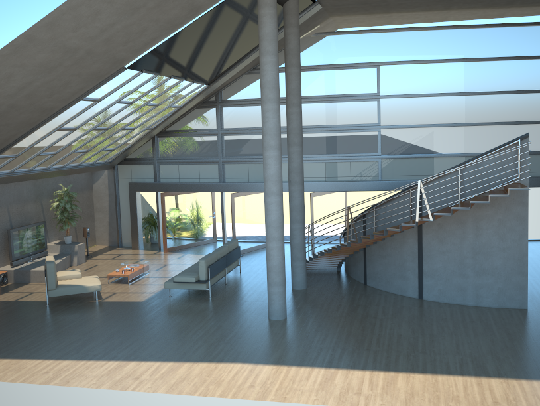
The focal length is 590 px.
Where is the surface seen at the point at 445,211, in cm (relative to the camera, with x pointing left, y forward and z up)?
(-346, 1151, -18)

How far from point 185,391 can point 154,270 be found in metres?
8.21

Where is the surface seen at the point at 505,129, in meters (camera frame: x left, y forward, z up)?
(-6.92, 17.02, 2.17)

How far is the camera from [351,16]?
17.1 metres

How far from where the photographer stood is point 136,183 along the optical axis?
19724 millimetres

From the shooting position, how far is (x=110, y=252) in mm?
19769

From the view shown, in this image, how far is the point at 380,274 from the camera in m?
13.9

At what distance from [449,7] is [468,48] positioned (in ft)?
4.64

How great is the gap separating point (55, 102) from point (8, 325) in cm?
471

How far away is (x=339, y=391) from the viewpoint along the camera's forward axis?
8696 millimetres

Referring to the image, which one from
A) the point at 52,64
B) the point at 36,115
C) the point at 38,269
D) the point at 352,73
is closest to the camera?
the point at 52,64

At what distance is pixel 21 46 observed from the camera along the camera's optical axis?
9071 millimetres

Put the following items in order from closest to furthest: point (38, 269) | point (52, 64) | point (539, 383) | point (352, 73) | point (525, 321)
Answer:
point (539, 383) → point (52, 64) → point (525, 321) → point (38, 269) → point (352, 73)

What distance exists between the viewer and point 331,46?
17.3m

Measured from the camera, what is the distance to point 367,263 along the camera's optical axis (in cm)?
1436

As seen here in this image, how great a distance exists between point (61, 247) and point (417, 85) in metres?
11.7

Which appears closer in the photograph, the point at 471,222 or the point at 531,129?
the point at 471,222

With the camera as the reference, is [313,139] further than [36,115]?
Yes

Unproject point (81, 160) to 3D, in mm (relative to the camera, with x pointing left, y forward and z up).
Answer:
(5571, 17513, 1270)

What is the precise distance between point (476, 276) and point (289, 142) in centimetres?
513

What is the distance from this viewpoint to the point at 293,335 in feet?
36.5

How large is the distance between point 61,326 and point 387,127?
410 inches

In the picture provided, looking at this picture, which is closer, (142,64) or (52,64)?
(52,64)
